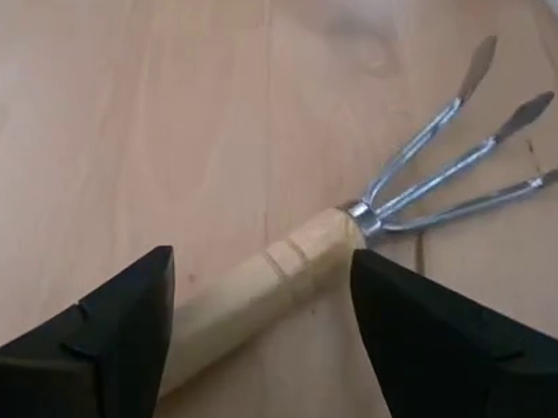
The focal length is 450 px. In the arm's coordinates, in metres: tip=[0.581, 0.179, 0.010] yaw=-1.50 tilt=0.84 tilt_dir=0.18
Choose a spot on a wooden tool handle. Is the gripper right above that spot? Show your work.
Wooden tool handle: at (280, 277)
Where the gripper would land: (268, 272)
Offset right in the image ≈ 0.003 m
Offset up in the image ≈ -0.001 m
Image right, in the arm's axes = (cos(yaw), sin(yaw)) = (cos(-1.50), sin(-1.50)) = (0.071, -0.997)
Image up, in the arm's axes = (-sin(yaw), cos(yaw)) = (0.997, 0.071)
Move = offset right × image right + offset up × image up = 0.003 × (0.071, -0.997) + (-0.001) × (0.997, 0.071) = (-0.001, -0.003) m
Goal = tip + move = (0.581, 0.179) + (-0.001, -0.003) = (0.580, 0.176) m
Length of the move = √((-0.001)² + (-0.003)²) = 0.003 m
Lined up (within 0.02 m)? 0.003 < 0.02, so yes
